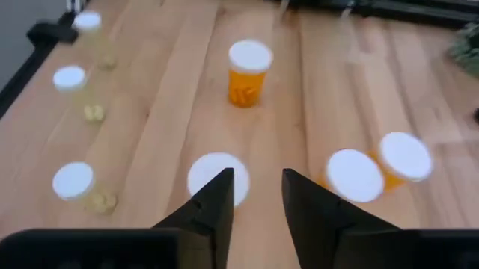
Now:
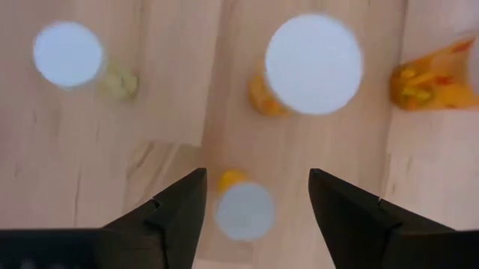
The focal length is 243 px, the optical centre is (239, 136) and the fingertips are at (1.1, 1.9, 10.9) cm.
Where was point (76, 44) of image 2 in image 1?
[79, 172]
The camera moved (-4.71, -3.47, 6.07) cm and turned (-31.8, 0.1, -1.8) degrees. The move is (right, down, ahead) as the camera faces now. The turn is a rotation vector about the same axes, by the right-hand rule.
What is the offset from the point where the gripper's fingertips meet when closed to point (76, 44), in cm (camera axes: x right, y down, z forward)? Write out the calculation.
Same point in image 1: (79, 172)
Lens distortion: small, but the shift is too small to rely on once the turn is undone
Depth by eye ≈ 9.9 cm
Right of the camera = (x - centre x) · depth / focal length = (76 - 239) · 9.9 / 243 = -6.6 cm
Down from the camera = (y - centre y) · depth / focal length = (44 - 136) · 9.9 / 243 = -3.7 cm
Offset = (right, down, depth) - fingertips = (-6.6, -3.7, 9.9) - (1.1, 1.9, 10.9) = (-7.7, -5.6, -1.0) cm
Is that point where the fingertips would close? no
